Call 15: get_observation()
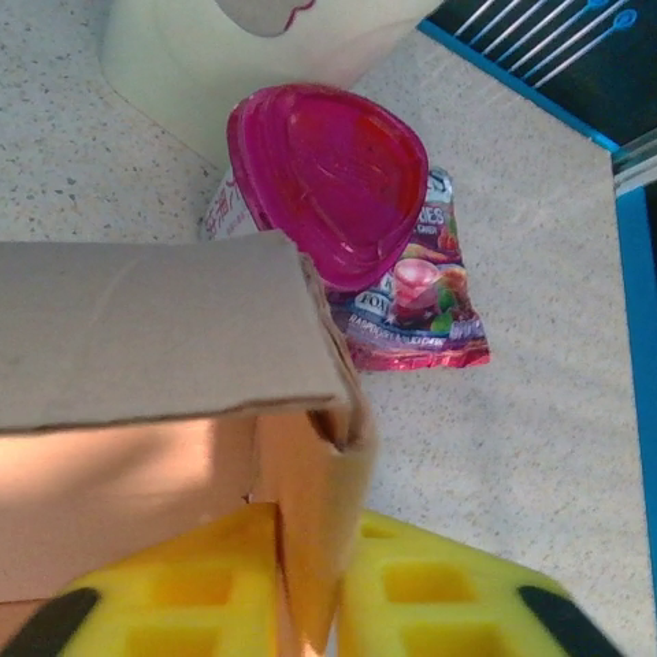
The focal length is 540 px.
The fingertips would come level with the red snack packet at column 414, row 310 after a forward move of 24.6 cm.
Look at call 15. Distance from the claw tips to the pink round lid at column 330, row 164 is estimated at 17.4 cm.
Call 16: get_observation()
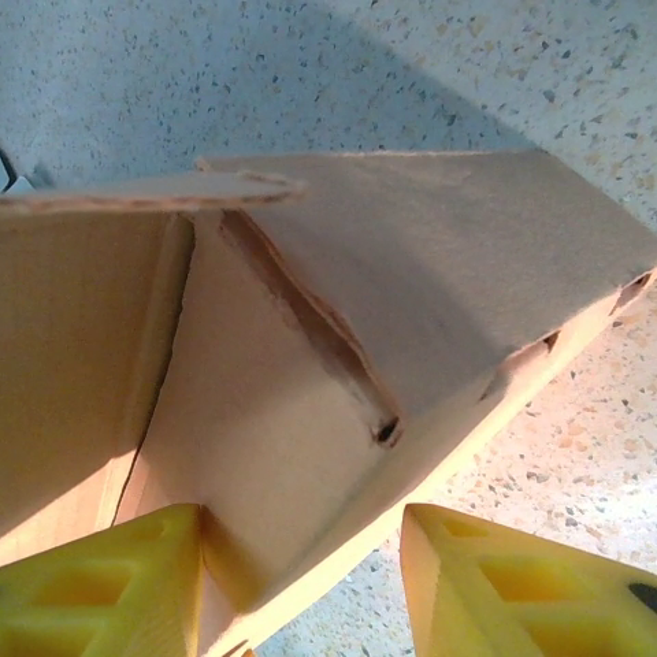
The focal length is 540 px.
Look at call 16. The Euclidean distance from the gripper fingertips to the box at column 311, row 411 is 3.5 cm.
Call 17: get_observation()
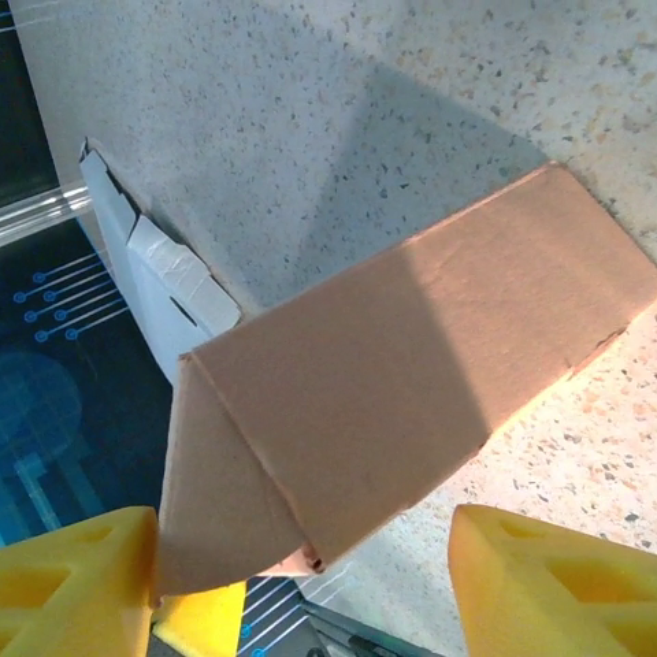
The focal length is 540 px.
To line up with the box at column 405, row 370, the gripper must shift right.
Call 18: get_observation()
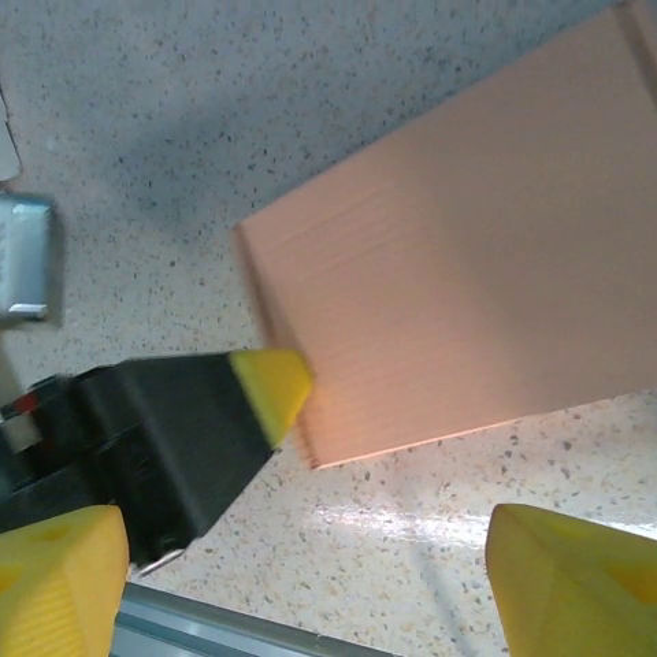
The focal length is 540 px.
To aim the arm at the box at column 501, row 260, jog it 6.0 cm to the right and 2.0 cm up.
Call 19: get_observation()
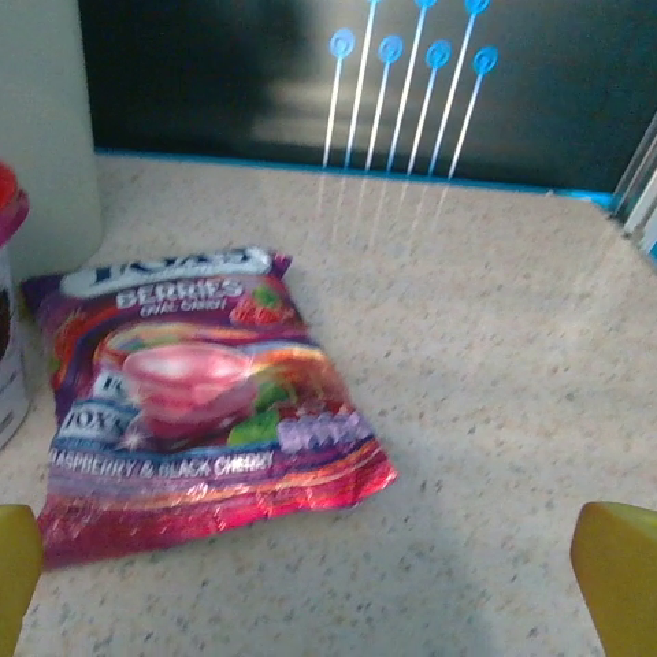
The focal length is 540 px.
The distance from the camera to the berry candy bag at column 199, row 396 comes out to 20.1 cm.
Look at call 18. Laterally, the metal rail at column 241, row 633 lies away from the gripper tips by 3.1 cm to the left.
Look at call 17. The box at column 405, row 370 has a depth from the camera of 10.0 cm.
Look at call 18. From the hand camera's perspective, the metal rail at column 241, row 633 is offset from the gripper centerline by 19.2 cm down.
